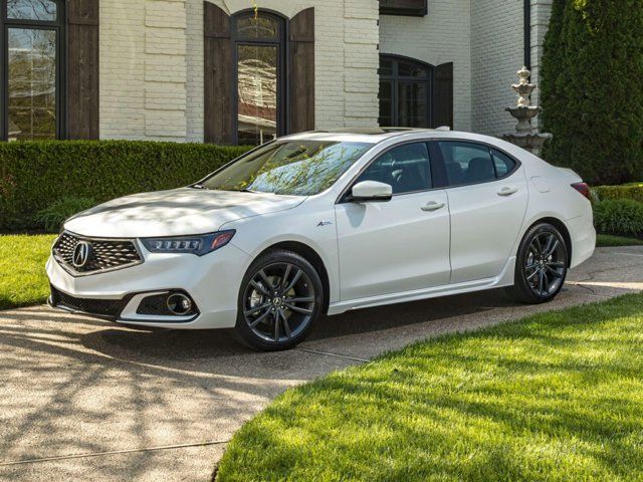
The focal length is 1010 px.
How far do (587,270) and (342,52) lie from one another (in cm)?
738

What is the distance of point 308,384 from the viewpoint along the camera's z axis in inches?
228

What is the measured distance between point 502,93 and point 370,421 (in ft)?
52.2

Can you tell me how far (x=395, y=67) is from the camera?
20.2 meters

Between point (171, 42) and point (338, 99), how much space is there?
118 inches

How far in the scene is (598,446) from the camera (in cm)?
451

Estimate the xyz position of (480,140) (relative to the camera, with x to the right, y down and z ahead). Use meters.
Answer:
(1.35, -0.86, 8.59)

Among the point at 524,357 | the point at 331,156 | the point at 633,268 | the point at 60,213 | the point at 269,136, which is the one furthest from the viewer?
the point at 269,136

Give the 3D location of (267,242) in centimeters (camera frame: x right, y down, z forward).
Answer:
(-36, 1, 673)

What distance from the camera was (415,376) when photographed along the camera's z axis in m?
5.90

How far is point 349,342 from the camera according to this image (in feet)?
23.9

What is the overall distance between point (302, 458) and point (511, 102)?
53.5 ft

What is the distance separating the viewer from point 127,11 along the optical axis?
15.7 metres

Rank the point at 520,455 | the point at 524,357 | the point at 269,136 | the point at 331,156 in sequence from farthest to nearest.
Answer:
the point at 269,136, the point at 331,156, the point at 524,357, the point at 520,455

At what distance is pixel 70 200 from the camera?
45.4ft

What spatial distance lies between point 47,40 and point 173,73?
195 cm

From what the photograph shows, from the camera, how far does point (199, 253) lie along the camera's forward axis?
6.49m

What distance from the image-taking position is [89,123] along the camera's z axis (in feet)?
50.6

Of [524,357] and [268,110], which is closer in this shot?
[524,357]

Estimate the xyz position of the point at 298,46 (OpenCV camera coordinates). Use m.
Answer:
(-0.38, -3.23, 16.84)

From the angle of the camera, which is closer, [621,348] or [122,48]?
[621,348]

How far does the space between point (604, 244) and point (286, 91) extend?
5.91 m

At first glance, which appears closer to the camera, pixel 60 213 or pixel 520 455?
pixel 520 455
